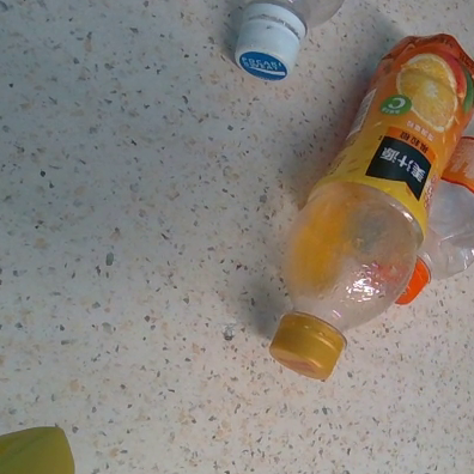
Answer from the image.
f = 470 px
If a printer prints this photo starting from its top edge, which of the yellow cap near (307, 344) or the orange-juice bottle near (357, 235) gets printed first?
the orange-juice bottle

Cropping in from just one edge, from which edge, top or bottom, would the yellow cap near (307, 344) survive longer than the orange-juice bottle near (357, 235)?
top

